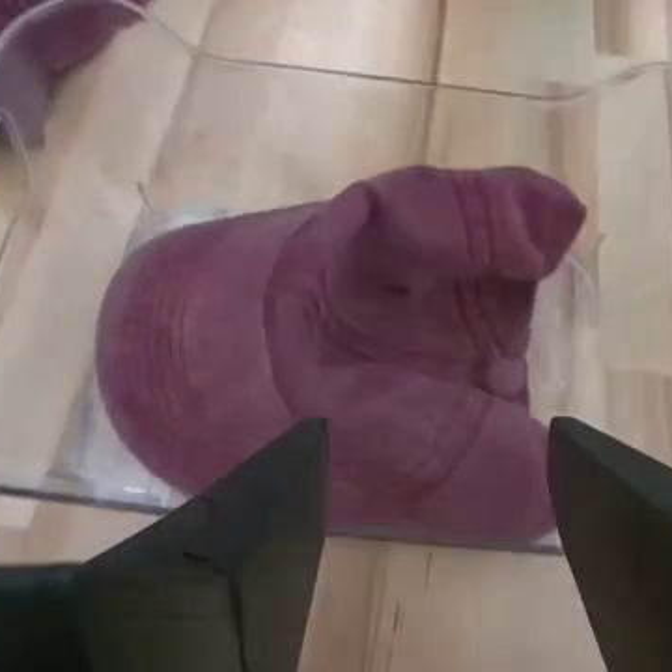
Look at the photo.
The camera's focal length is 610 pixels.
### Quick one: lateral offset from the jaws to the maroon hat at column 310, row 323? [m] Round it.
Estimate: 0.04 metres left.

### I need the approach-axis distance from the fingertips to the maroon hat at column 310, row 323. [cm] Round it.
Around 10 centimetres to go.

